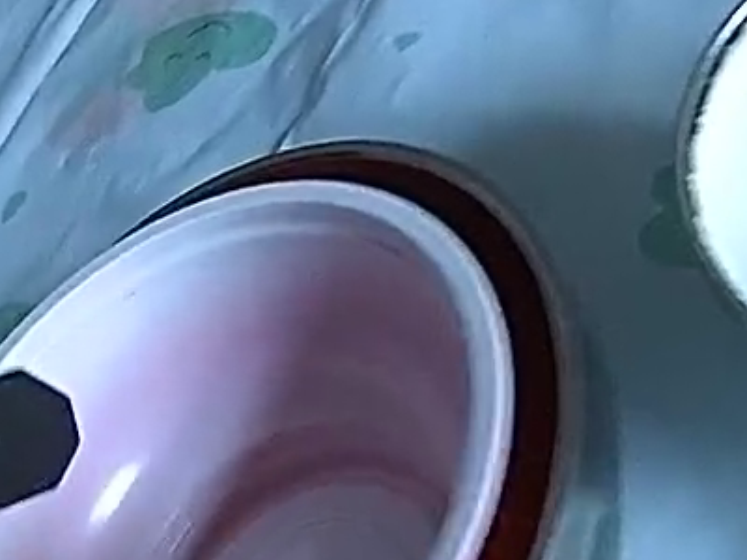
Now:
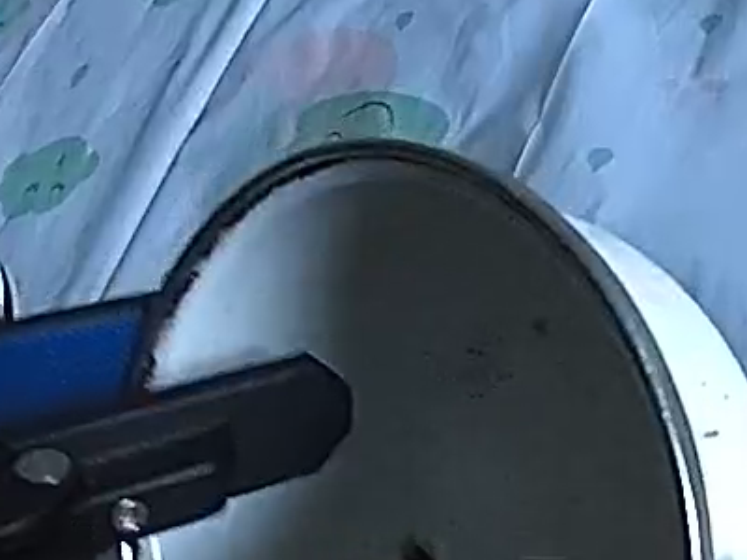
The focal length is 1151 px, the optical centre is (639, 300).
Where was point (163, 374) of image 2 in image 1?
moved
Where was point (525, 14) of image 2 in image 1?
out of view
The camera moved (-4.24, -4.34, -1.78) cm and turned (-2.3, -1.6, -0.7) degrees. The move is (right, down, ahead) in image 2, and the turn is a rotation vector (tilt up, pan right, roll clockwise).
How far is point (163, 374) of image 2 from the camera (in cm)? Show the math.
In image 1: it moved, so can't triangulate
Depth by eye ≈ 16.5 cm
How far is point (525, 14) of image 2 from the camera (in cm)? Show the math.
In image 1: out of view, so can't triangulate
Depth by eye ≈ 37.0 cm
